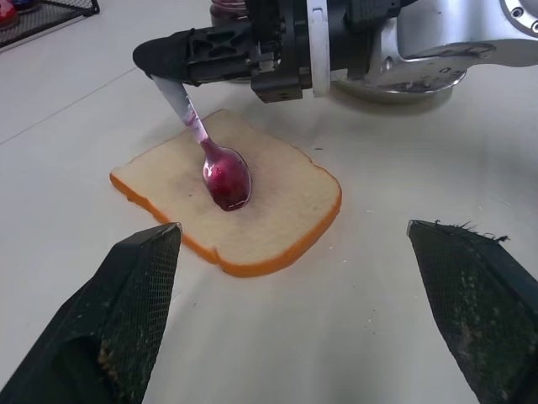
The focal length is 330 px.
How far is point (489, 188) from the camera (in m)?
0.228
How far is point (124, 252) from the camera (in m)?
0.074
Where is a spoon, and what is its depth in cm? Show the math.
Location: (227, 176)
Edges: (179, 82), (241, 206)
Apparent span = √((241 - 179)² + (206 - 82)²) = 139 px
Actual span ≈ 8.4 cm
Distance from the camera = focal length · actual span / apparent span = 330 · 8.4 / 139 = 19.9 cm
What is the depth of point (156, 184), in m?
0.217
